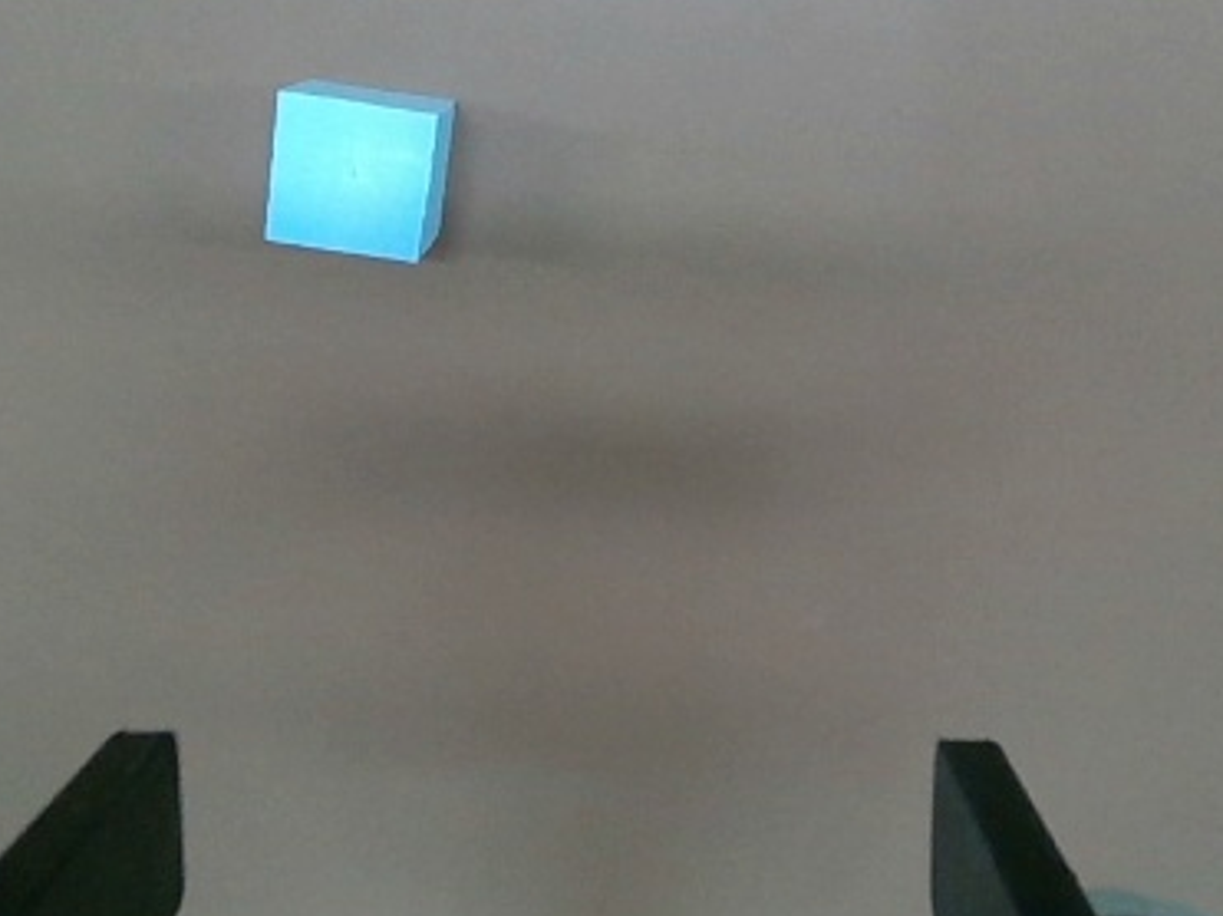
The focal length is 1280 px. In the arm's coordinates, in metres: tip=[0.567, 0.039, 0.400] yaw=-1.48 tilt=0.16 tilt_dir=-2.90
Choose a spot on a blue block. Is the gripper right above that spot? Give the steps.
Blue block: pixel (357, 182)
Spot straight below the gripper: (595, 193)
Gap right in the picture ≈ -0.092 m
Gap up in the picture ≈ 0.016 m
Picture right, in the arm's axes = (cos(yaw), sin(yaw)) = (cos(-1.48), sin(-1.48)) = (0.091, -0.996)
Picture up, in the arm's axes = (-sin(yaw), cos(yaw)) = (0.996, 0.091)
Move = gap right * picture right + gap up * picture up = -0.092 * (0.091, -0.996) + 0.016 * (0.996, 0.091) = (0.008, 0.093) m
New position = tip + move = (0.567, 0.039) + (0.008, 0.093) = (0.575, 0.132) m
Distance to move = sqrt(0.008^2 + 0.093^2) = 0.093 m
Lined up (within 0.02 m)? 0.093 >= 0.02, so no
